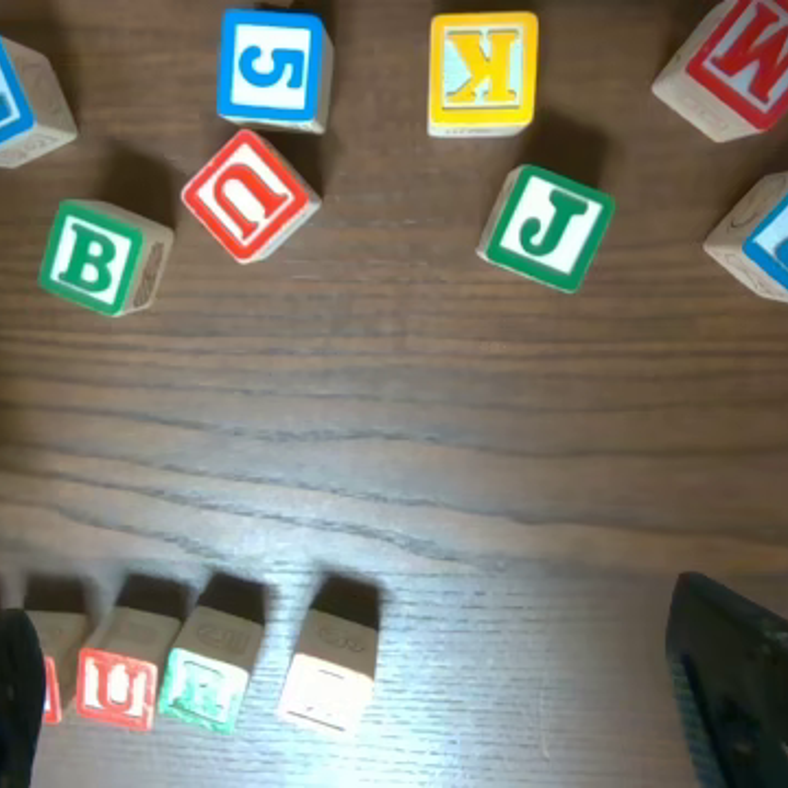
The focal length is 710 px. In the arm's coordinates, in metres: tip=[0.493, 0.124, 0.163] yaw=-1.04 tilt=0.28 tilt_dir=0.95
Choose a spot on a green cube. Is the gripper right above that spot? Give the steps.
Green cube: at (550, 217)
Where the gripper would land: (389, 406)
Gap right in the picture ≈ 0.048 m
Gap up in the picture ≈ 0.064 m
Picture right, in the arm's axes = (cos(yaw), sin(yaw)) = (cos(-1.04), sin(-1.04)) = (0.506, -0.862)
Picture up, in the arm's axes = (-sin(yaw), cos(yaw)) = (0.862, 0.506)
Move = gap right * picture right + gap up * picture up = 0.048 * (0.506, -0.862) + 0.064 * (0.862, 0.506) = (0.079, -0.009) m
Target = tip + move = (0.493, 0.124) + (0.079, -0.009) = (0.572, 0.115) m
Length of the move = sqrt(0.079^2 + (-0.009)^2) = 0.080 m
Lined up (within 0.02 m)? 0.080 >= 0.02, so no
